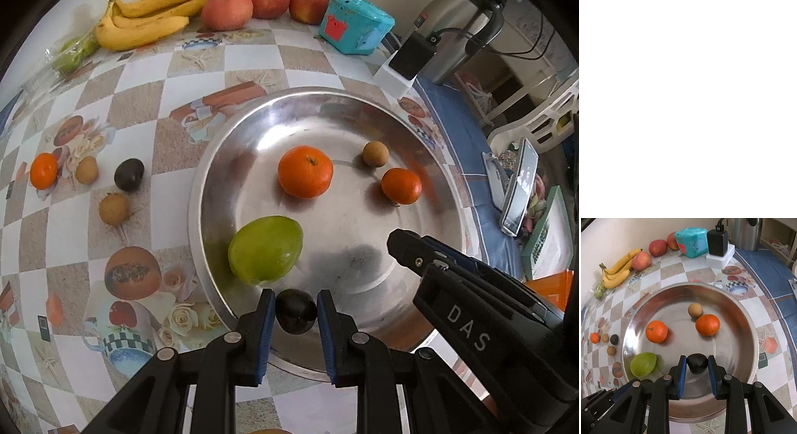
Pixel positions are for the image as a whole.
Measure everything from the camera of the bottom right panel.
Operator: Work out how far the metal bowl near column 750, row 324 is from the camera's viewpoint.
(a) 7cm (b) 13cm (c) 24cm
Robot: (b) 13cm
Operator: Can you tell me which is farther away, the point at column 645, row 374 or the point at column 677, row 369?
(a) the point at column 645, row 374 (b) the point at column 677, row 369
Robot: (a) the point at column 645, row 374
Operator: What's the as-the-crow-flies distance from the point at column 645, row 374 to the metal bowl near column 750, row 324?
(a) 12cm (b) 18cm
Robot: (b) 18cm
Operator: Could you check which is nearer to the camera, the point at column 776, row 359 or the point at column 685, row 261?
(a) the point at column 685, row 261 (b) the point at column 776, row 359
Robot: (b) the point at column 776, row 359
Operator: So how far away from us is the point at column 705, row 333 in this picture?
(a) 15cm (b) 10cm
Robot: (a) 15cm
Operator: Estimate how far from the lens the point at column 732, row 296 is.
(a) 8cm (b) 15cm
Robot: (b) 15cm
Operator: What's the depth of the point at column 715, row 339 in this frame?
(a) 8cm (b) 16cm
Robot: (b) 16cm
